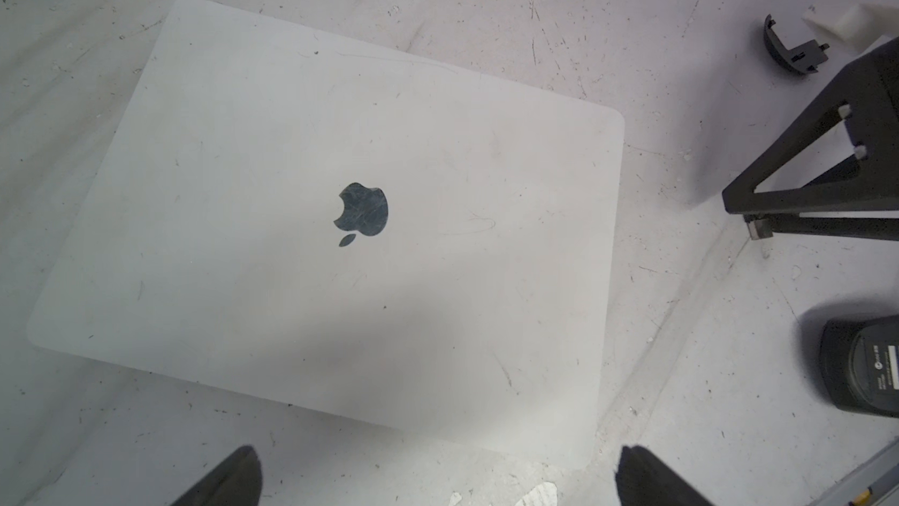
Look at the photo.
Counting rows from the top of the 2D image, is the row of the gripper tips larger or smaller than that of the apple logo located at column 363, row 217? Larger.
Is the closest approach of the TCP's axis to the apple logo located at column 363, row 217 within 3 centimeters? nope
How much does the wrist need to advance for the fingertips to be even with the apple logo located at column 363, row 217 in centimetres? Roughly 13.8 centimeters.
